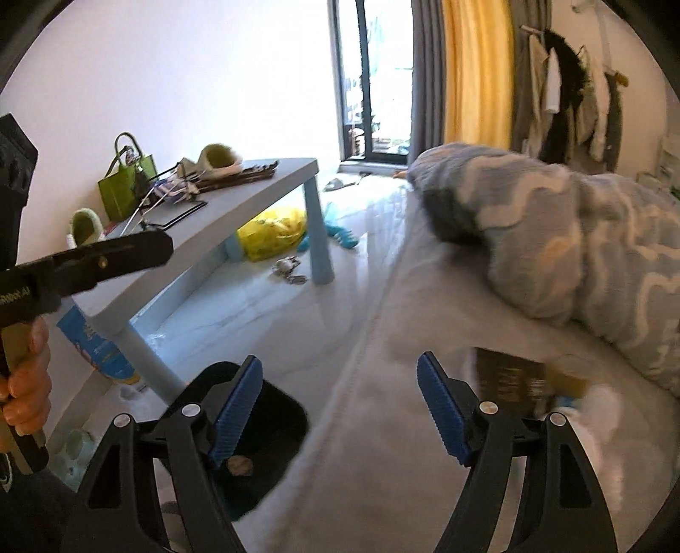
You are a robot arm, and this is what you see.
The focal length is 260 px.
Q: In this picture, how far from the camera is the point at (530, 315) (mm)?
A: 226 mm.
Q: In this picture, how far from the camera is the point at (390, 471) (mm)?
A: 133 mm.
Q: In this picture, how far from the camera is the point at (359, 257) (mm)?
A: 1103 mm.
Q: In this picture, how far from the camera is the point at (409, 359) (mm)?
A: 207 mm.
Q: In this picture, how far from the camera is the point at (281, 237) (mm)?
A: 1113 mm.
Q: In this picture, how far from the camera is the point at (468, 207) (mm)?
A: 209 mm.
